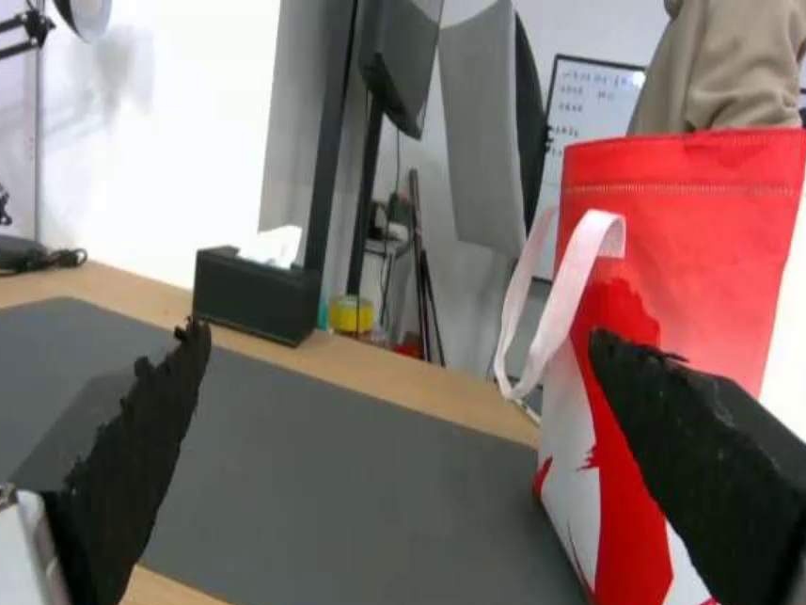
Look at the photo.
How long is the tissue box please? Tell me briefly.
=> Probably 21.8 cm.
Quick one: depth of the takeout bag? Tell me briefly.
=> 27.7 cm, roughly.
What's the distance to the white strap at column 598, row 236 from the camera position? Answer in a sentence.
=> The depth is 30.0 cm.
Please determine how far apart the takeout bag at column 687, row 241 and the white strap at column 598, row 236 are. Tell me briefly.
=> Straight line: 4.9 cm.
